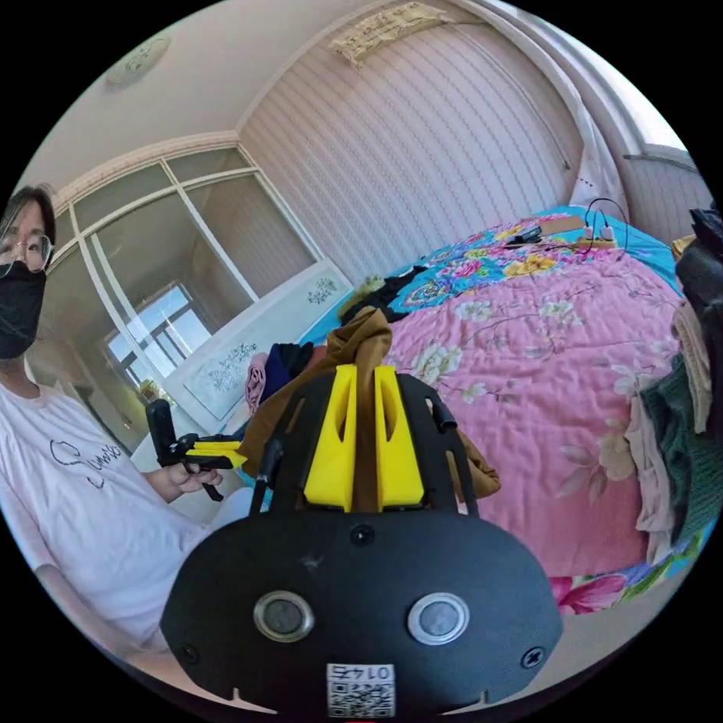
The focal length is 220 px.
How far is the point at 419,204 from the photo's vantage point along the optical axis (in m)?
1.618

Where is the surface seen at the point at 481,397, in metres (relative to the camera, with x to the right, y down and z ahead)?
(0.261, 0.077, 0.425)

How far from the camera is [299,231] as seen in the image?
7.207 ft

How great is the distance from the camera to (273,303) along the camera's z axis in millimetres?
1758

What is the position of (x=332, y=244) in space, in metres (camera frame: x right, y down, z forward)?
(-0.326, -1.324, 2.237)

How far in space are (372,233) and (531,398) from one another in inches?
84.84

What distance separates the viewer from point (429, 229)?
1740mm

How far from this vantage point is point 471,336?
0.606 metres

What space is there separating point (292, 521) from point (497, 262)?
126.3 centimetres

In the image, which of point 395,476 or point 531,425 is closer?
point 395,476

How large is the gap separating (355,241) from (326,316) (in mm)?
901

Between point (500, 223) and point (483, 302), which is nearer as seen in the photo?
point (483, 302)

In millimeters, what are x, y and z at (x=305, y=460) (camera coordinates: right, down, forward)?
(-19, 34, 68)

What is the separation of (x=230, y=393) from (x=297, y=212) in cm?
209.7

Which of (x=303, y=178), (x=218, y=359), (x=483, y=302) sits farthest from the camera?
(x=303, y=178)

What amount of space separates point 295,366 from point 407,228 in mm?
1700

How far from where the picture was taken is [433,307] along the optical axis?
0.929 meters

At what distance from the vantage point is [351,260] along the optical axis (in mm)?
2272

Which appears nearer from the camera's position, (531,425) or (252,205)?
(531,425)

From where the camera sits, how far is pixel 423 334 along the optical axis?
2.572ft

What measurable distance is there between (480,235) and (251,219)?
261.6 cm

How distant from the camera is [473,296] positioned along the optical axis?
0.794 metres

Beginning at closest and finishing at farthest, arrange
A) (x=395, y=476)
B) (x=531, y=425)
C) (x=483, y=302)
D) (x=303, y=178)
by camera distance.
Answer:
1. (x=395, y=476)
2. (x=531, y=425)
3. (x=483, y=302)
4. (x=303, y=178)
